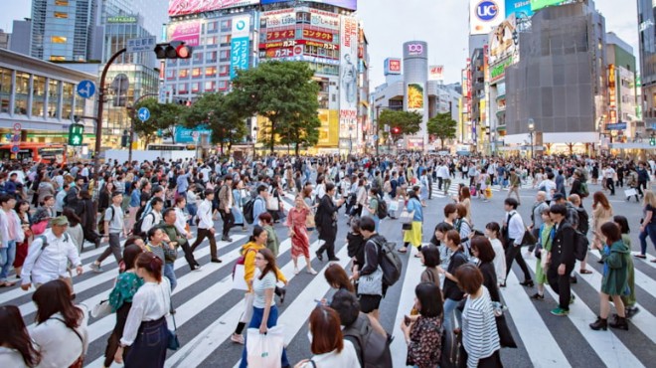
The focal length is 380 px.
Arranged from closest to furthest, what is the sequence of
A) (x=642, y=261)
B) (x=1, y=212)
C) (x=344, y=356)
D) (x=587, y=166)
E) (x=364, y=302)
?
(x=344, y=356) → (x=364, y=302) → (x=1, y=212) → (x=642, y=261) → (x=587, y=166)

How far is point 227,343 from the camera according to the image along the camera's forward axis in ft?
15.6

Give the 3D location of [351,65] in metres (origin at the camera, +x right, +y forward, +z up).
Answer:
(4.44, 72.25, 22.57)

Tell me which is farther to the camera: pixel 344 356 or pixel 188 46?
pixel 188 46

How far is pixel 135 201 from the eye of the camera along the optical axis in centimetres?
1177

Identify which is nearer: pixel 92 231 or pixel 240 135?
pixel 92 231

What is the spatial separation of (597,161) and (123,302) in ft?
125

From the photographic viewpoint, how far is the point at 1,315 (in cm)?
227

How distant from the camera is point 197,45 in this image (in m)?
78.2

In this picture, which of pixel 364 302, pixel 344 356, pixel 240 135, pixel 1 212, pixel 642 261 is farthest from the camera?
pixel 240 135

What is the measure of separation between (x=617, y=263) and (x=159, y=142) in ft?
238

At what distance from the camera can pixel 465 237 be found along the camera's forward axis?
561 cm

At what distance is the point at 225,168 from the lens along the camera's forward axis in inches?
949

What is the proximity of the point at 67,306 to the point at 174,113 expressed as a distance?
54.8 m

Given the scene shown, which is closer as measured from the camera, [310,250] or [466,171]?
[310,250]

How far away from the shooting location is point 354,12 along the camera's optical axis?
77.7 m

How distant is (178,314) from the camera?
225 inches

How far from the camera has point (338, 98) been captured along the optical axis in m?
70.8

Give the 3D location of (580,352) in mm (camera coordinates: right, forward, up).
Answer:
(2994, 4500, -1994)

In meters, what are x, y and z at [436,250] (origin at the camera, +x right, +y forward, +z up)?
(1.13, 3.94, -0.69)

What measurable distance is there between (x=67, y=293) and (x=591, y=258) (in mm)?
9922

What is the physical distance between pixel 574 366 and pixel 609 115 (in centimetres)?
6634

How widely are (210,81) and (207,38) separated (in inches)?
363
